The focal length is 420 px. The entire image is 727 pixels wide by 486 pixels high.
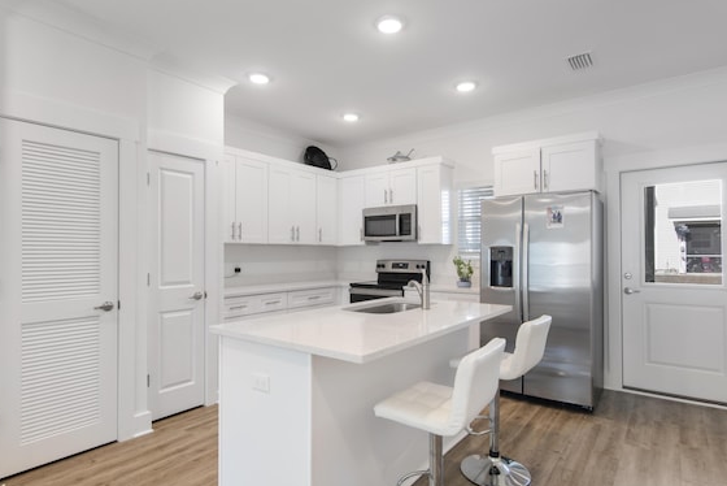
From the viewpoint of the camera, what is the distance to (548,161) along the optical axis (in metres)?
3.73

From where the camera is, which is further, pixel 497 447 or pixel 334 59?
pixel 334 59

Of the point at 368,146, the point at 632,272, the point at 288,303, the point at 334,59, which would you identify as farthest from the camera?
the point at 368,146

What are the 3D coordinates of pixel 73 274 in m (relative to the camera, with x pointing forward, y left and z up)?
(2.59, 1.79, -0.20)

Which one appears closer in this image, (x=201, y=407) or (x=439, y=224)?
(x=201, y=407)

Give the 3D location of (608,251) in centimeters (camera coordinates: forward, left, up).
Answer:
(381, -223, -8)

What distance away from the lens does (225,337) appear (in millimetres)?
1965

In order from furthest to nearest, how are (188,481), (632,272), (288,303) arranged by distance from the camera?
(288,303)
(632,272)
(188,481)

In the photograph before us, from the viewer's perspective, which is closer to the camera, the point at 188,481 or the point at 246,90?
the point at 188,481

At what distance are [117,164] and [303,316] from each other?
1684 millimetres

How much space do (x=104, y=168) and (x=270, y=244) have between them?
87.5 inches

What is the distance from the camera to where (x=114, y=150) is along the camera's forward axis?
2806 millimetres

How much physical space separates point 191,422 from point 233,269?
1.71 meters

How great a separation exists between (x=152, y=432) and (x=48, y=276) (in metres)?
1.27

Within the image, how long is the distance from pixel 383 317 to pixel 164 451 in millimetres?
1684

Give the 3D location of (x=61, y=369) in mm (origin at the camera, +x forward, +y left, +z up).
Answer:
(2535, 1823, -766)

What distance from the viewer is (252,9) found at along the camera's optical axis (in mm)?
2506

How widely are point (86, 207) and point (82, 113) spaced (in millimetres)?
580

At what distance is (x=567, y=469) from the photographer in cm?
240

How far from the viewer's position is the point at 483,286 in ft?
12.5

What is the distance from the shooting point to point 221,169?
11.7 feet

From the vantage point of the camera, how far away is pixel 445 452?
8.55ft

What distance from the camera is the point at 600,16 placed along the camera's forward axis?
8.33 ft
